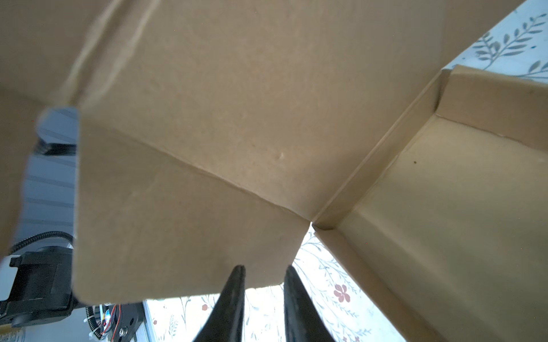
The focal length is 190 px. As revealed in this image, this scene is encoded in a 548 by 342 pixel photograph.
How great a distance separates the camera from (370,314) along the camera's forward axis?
160mm

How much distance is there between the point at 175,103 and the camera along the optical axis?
60 millimetres

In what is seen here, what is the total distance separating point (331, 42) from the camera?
0.254 ft

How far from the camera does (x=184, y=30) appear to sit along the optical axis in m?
0.052

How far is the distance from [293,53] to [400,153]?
0.165m

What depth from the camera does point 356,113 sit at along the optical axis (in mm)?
111

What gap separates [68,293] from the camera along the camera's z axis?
0.287 meters

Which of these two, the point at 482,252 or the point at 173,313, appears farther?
the point at 173,313

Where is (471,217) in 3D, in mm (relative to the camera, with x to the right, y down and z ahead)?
(160, 37, 148)

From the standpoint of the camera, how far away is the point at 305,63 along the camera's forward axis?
7.7 centimetres

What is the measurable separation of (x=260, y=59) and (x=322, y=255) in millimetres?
183

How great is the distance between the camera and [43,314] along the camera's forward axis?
0.261 meters

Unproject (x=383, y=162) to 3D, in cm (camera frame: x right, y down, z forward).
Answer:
(11.0, -0.3, 17.6)

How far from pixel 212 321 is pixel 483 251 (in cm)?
19.1

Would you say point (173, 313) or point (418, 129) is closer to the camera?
point (418, 129)

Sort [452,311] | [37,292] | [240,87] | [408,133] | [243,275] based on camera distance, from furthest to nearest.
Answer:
[37,292] → [408,133] → [452,311] → [243,275] → [240,87]

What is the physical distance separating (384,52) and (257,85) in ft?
0.229

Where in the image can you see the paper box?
(207, 133)
